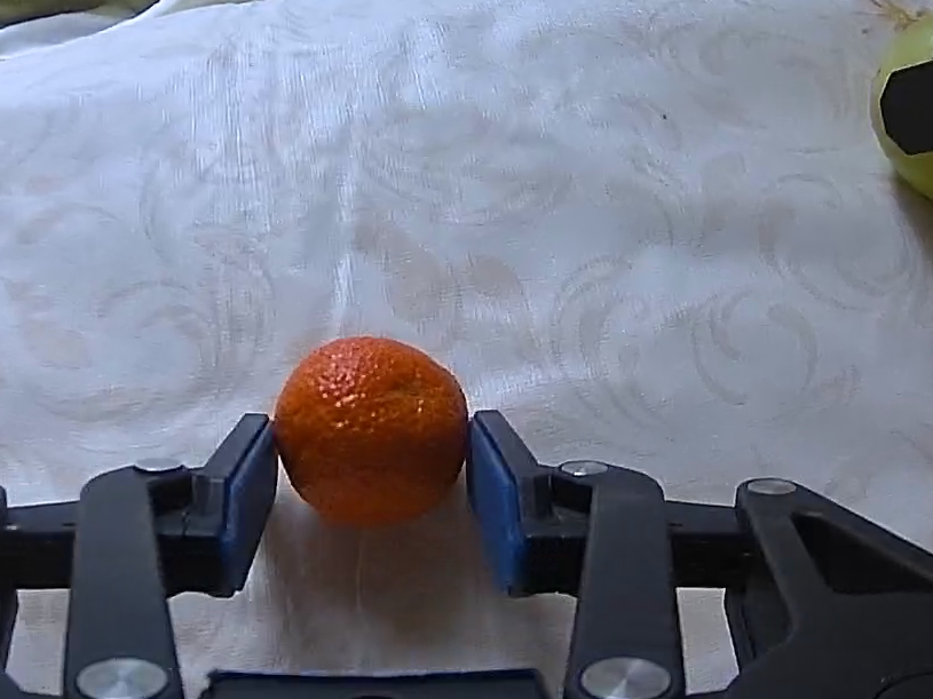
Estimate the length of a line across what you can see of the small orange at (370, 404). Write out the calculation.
True size: about 3.3 cm
Opposite edges: (370, 338), (370, 525)
Apparent size = 525 - 338 = 187 px
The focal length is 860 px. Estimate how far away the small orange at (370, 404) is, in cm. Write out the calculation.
Depth = focal length * true size / apparent size = 860 * 3.3 / 187 = 15.2 cm
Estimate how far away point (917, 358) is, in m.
0.165
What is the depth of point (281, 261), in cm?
20.0
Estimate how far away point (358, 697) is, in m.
0.061
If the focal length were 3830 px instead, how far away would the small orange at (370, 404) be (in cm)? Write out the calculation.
Depth = focal length * true size / apparent size = 3830 * 3.3 / 187 = 67.6 cm
